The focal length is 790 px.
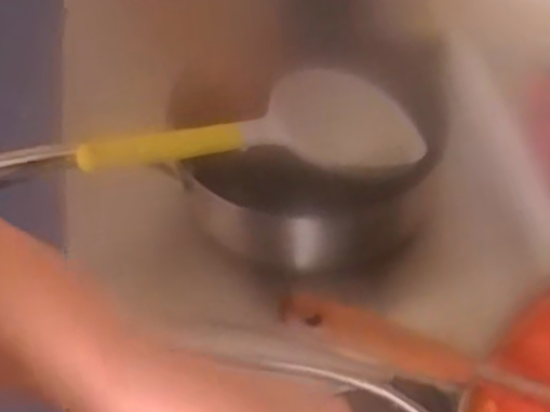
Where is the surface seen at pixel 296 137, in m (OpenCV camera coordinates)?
(0.017, -0.055, 0.627)

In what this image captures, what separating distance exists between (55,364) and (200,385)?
0.149 ft

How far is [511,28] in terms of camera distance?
75.3 cm

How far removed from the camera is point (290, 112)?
0.62 metres

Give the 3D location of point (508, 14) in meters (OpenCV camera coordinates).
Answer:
(0.228, -0.188, 0.751)

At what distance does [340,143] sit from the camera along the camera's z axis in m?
0.63

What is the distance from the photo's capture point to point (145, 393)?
25.4 cm

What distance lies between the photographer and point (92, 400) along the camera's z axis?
0.848ft

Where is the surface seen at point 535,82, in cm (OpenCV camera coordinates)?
(23.7, -11.3, 69.9)

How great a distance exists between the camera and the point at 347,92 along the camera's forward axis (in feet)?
2.06

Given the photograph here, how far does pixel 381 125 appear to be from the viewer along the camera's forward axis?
63.6cm

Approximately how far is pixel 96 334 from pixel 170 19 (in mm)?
915

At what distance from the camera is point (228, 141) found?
1.945 feet
